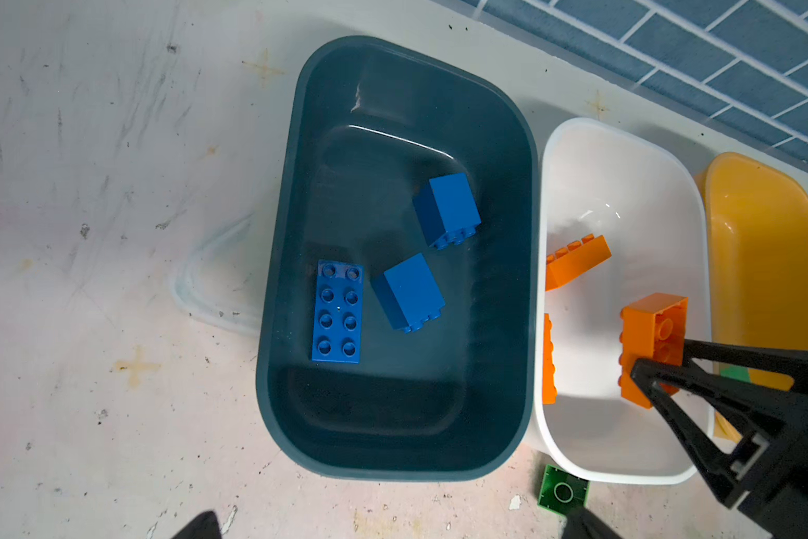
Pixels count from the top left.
Of the white tub seen at <620, 190> and the small blue lego seen at <443, 203>, the object farther from the gripper's fingertips is the white tub.
Between the dark teal tub seen at <422, 413> and the small blue block seen at <336, 346>, the one farther from the gripper's fingertips is the dark teal tub.
